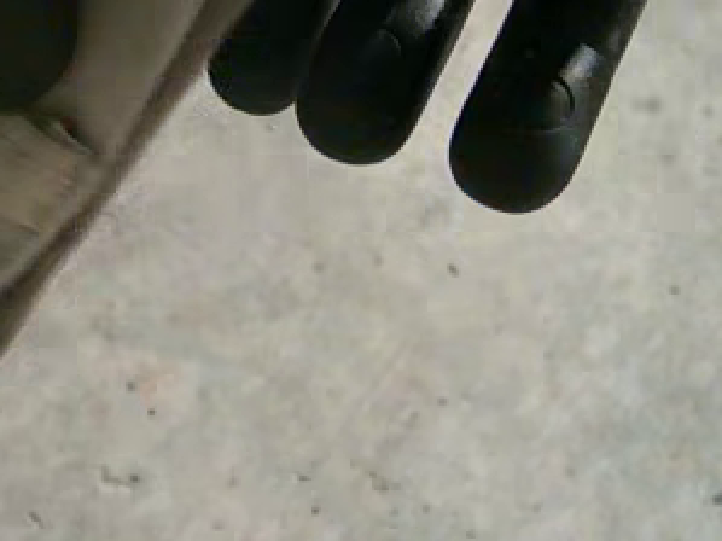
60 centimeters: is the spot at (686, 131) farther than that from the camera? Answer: Yes
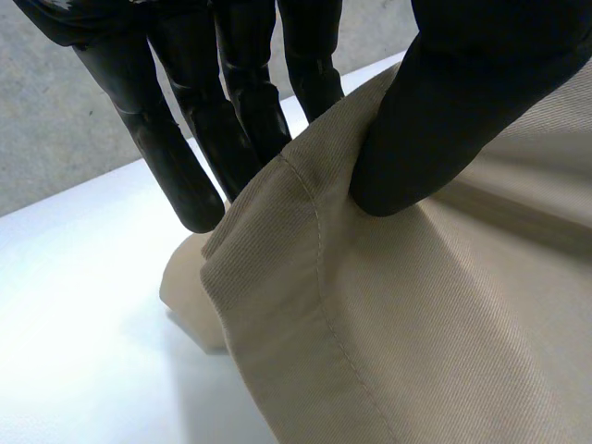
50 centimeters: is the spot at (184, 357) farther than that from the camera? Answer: No
